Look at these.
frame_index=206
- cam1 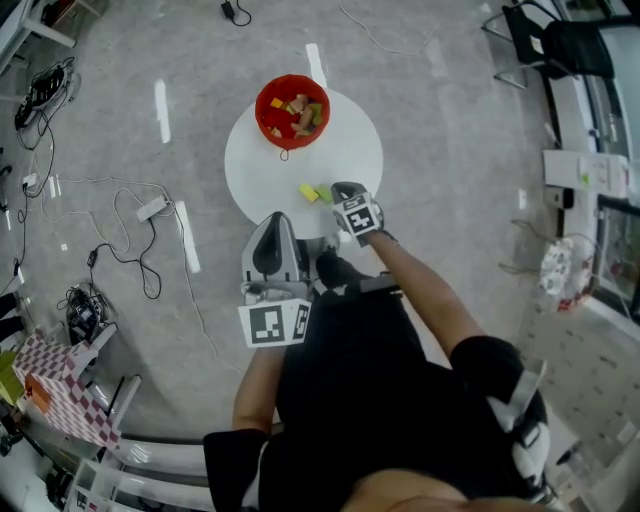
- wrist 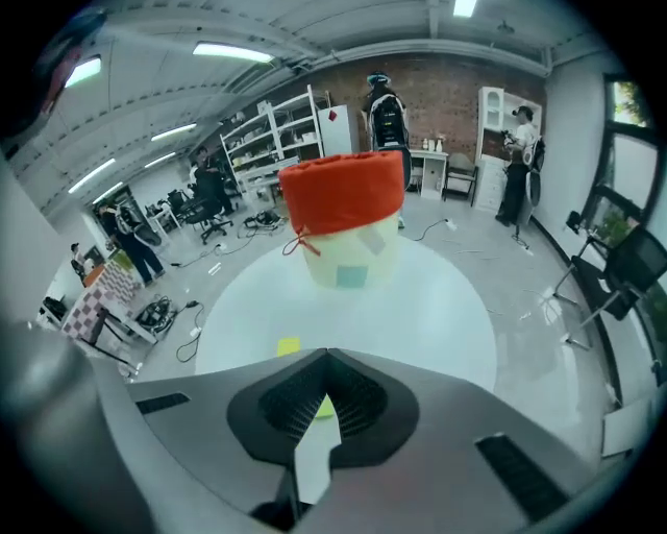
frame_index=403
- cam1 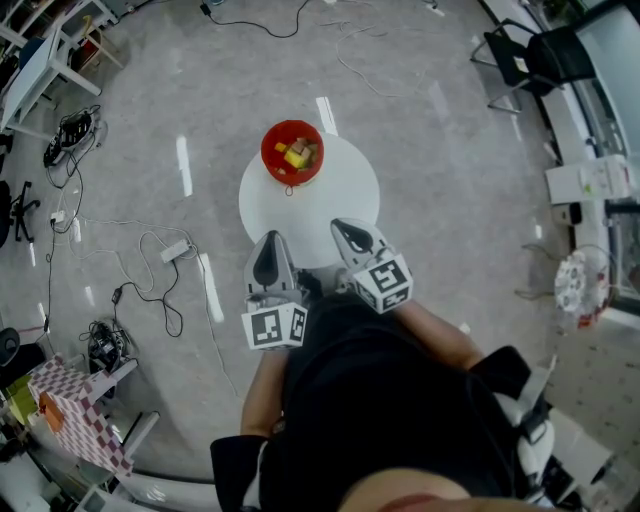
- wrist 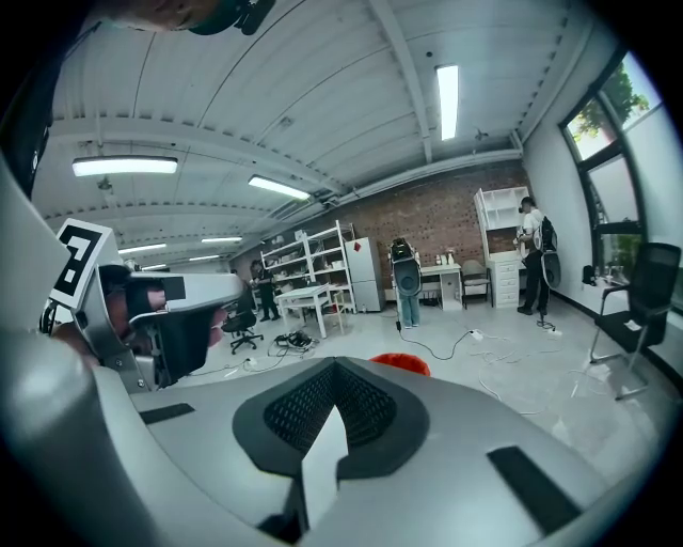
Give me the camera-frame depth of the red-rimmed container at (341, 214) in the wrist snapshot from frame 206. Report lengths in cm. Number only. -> 17
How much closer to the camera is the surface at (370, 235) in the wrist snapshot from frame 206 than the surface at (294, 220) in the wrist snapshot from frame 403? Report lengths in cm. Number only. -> 406
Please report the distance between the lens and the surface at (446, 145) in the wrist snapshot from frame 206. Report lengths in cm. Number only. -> 181
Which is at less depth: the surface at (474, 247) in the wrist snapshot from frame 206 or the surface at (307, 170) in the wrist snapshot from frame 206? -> surface at (307, 170) in the wrist snapshot from frame 206
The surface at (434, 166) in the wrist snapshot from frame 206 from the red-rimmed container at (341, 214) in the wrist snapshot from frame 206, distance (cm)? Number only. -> 292
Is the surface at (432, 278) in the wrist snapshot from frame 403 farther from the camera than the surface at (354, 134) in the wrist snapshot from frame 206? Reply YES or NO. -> YES
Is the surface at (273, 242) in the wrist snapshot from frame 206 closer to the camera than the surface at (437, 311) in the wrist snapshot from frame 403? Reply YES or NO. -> YES
